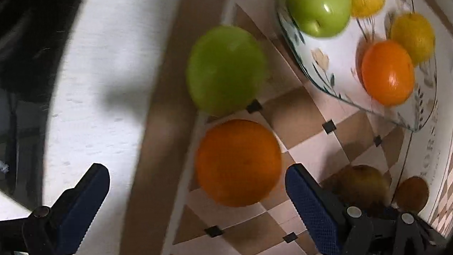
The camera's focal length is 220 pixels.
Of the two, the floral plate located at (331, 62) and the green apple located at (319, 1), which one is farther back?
The floral plate
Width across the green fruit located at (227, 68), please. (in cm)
5.0 cm
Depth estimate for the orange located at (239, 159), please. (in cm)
13.3 cm
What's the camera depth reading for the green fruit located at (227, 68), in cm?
13.0 cm
